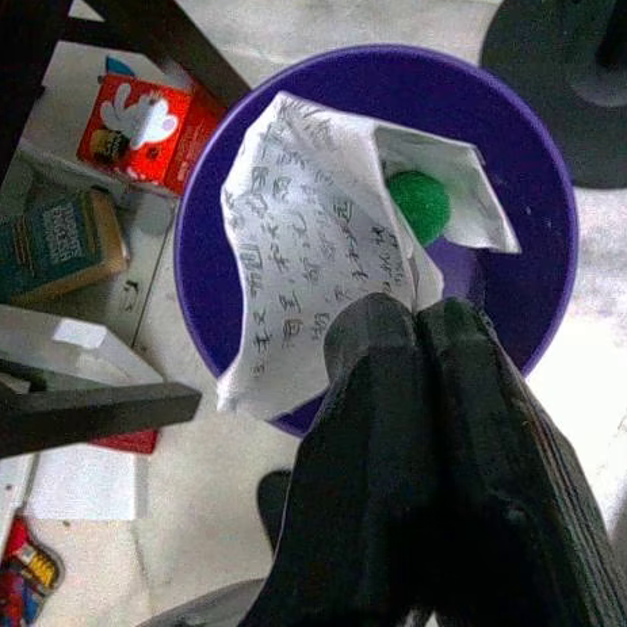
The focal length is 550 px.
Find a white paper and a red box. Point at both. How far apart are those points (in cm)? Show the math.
White paper: pixel (318, 234), depth ≈ 14.0 cm
Red box: pixel (146, 133), depth ≈ 62.8 cm
Difference in the image plane ≈ 29.2 cm
Depth difference = 62.8 - 14.0 = 48.8 cm
Total distance = √(difference in the image plane² + depth difference²) = √(29.2² + 48.8²) = 56.9 cm
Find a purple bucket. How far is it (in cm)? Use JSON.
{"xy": [427, 91], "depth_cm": 39.3}
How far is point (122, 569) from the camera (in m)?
0.705
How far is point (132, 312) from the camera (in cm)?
72.9
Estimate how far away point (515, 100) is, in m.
0.356
